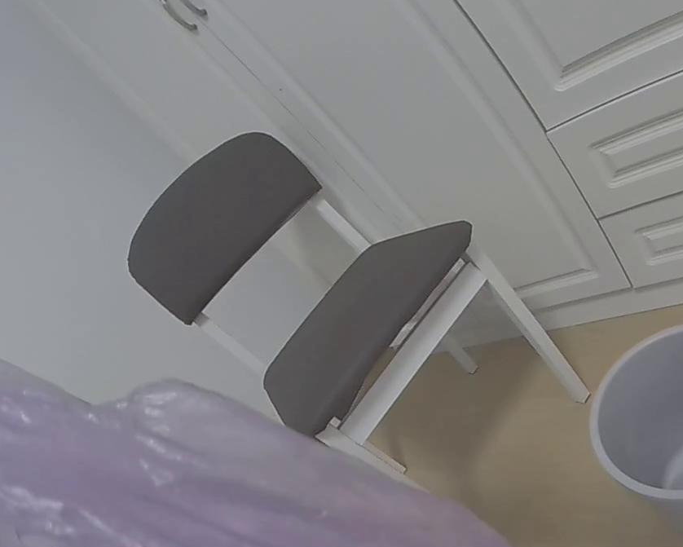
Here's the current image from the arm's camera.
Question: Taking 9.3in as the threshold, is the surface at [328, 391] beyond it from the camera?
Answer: yes

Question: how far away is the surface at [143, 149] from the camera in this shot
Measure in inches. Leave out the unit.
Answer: 48.6

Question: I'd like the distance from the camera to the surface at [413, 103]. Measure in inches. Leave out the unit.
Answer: 28.7

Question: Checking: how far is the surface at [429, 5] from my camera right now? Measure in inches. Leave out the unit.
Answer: 23.6

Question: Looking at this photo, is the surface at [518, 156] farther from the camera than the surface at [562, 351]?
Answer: no

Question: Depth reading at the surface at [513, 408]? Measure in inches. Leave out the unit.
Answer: 33.0

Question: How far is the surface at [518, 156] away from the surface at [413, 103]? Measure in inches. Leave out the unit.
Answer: 8.0

